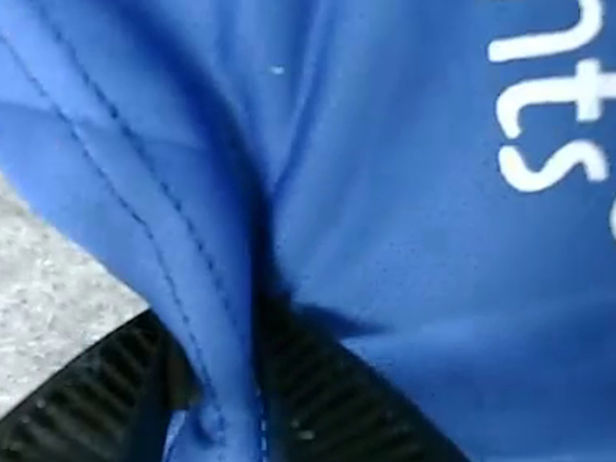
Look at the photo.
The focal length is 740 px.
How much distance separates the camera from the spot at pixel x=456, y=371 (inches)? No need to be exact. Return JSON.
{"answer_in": 4}
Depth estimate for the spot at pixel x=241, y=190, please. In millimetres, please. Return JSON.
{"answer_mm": 100}
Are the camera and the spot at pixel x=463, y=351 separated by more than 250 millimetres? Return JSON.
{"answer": false}
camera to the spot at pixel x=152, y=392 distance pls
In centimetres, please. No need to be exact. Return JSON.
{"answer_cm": 11}
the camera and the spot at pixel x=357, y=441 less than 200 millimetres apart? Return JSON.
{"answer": true}
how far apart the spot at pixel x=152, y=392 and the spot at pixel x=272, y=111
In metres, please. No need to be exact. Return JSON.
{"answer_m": 0.04}
